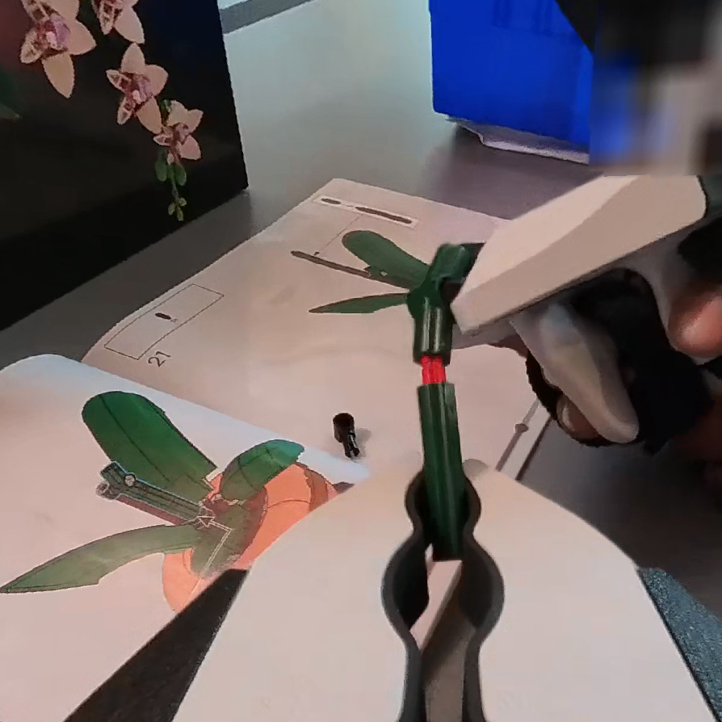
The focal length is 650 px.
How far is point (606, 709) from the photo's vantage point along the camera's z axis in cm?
6.3

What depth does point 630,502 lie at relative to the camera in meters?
0.207

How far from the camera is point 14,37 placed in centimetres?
27.8

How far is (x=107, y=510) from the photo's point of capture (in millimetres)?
206

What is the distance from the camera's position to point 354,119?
48.3 cm

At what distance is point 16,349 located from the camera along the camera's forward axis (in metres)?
0.290

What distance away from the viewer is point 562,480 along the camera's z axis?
8.54 inches

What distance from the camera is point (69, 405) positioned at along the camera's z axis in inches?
9.25

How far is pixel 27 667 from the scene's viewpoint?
17.2 centimetres
